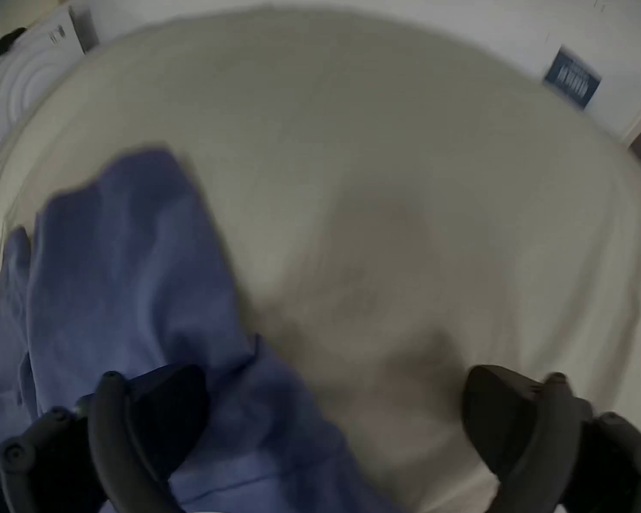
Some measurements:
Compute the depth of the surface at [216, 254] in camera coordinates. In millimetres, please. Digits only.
109

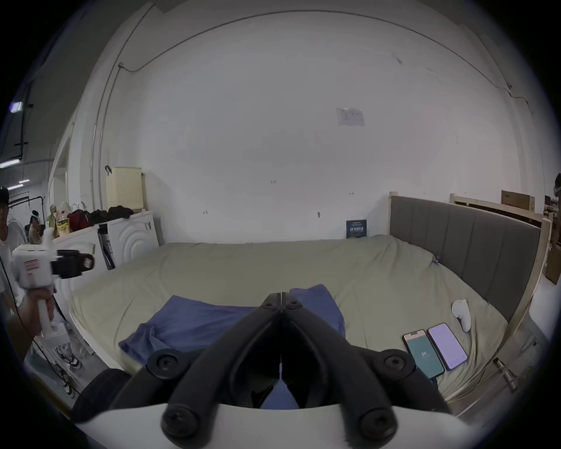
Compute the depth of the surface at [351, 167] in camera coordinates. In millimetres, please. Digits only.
1186

